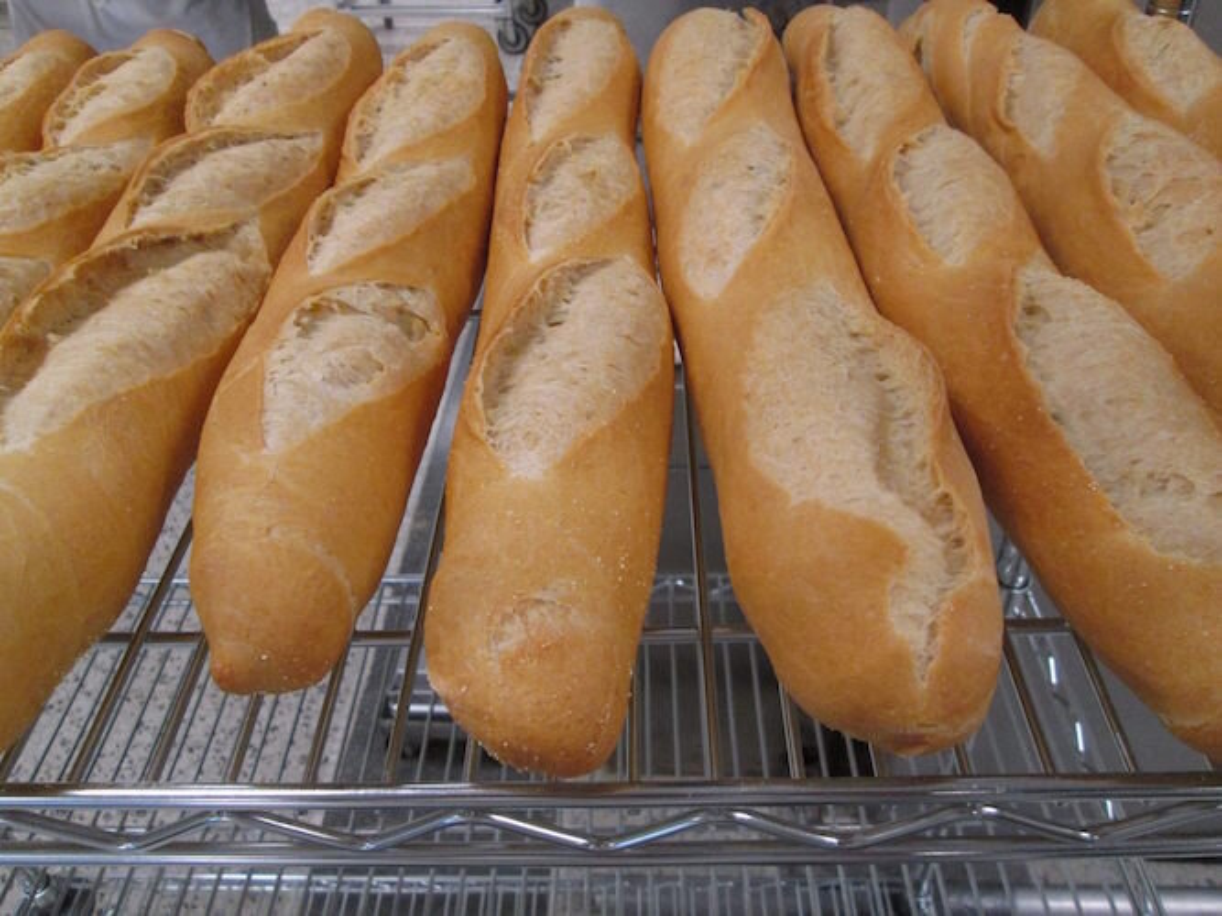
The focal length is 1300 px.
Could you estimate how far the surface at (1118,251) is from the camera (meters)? approximately 0.548 meters
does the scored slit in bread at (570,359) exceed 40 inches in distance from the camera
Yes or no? no
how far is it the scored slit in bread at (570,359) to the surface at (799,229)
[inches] approximately 4.9 inches
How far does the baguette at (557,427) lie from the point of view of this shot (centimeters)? approximately 48.7 centimeters
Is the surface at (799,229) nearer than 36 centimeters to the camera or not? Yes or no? no
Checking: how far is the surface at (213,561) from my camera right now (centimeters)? approximately 45.6 centimeters
